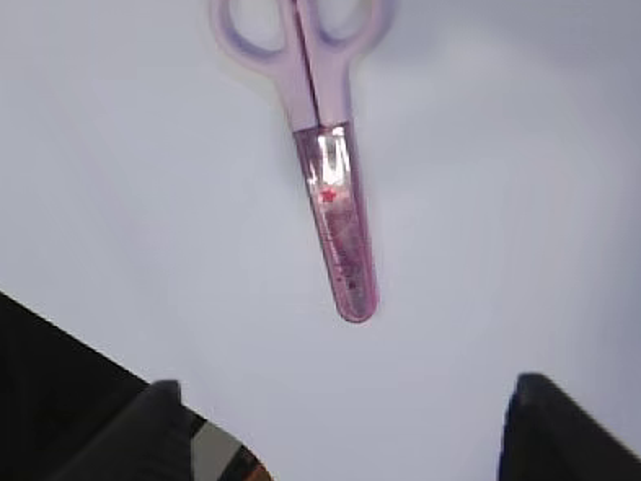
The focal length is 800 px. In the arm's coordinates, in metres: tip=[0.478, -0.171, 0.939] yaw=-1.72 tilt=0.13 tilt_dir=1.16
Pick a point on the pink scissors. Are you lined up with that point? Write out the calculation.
Pink scissors: at (313, 116)
Where the gripper would land: (389, 137)
Gap right in the picture ≈ -0.024 m
Gap up in the picture ≈ 0.006 m
Picture right, in the arm's axes = (cos(yaw), sin(yaw)) = (cos(-1.72), sin(-1.72)) = (-0.149, -0.989)
Picture up, in the arm's axes = (-sin(yaw), cos(yaw)) = (0.989, -0.149)
Move = gap right × picture right + gap up × picture up = -0.024 × (-0.149, -0.989) + 0.006 × (0.989, -0.149) = (0.010, 0.023) m
Target = tip + move = (0.478, -0.171) + (0.010, 0.023) = (0.488, -0.148) m
Distance to move = √(0.010² + 0.023²) = 0.025 m
Lined up (within 0.02 m)? 0.025 ≥ 0.02, so no
